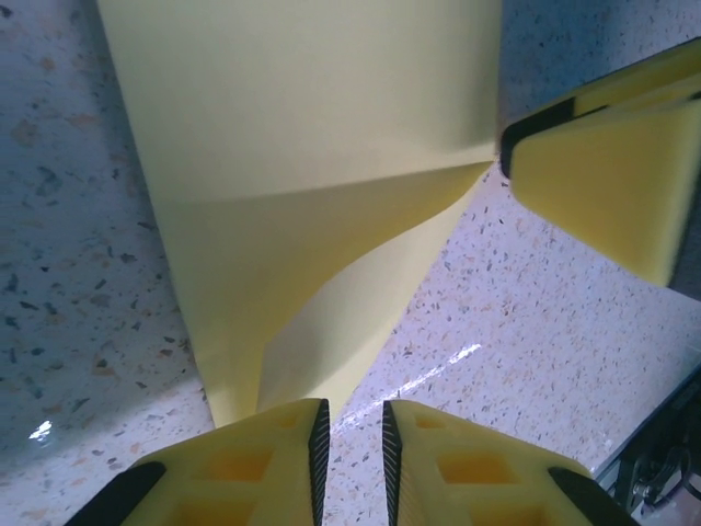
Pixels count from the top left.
depth of the spot at (x=252, y=163) = 9.7 centimetres
the spot at (x=508, y=262) / the paper at (x=308, y=164) distance = 9.9 centimetres
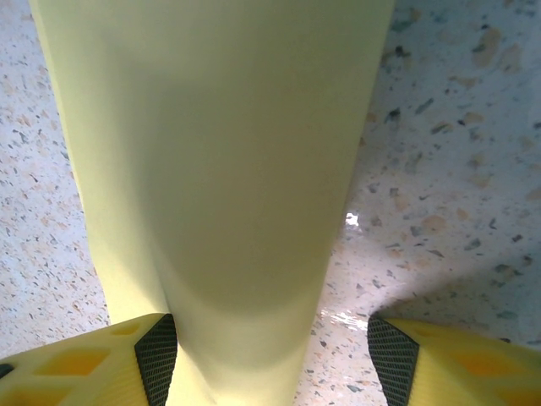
depth of the paper at (x=219, y=169) = 7.9 centimetres
the spot at (x=398, y=200) / the paper at (x=219, y=169) distance = 4.1 centimetres
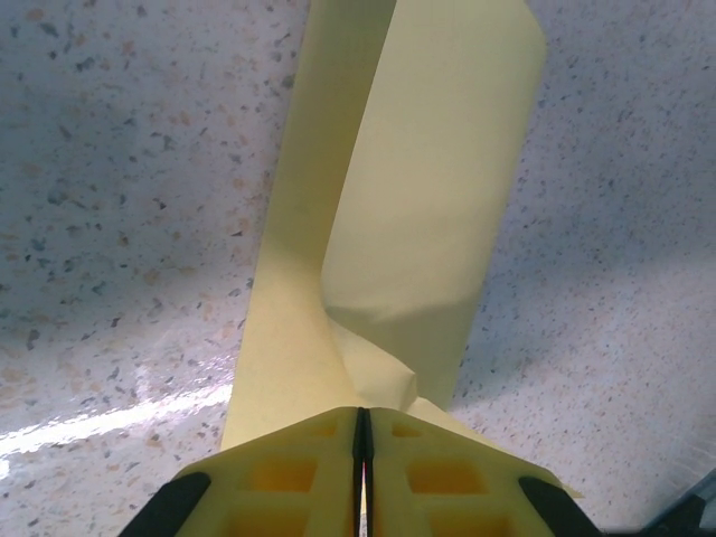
depth of the spot at (x=524, y=341) = 21.1 centimetres
the paper at (x=425, y=201) / the spot at (x=394, y=60) distance = 4.7 centimetres
